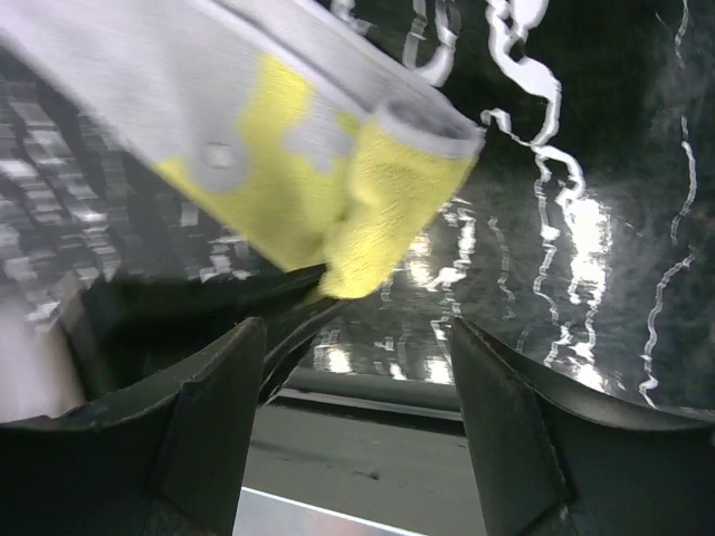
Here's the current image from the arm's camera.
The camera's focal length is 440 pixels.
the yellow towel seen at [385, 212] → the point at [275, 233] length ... 10 centimetres.
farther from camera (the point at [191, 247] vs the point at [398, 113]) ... The point at [191, 247].
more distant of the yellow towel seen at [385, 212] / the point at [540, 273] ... The point at [540, 273].
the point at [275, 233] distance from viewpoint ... 27 centimetres.
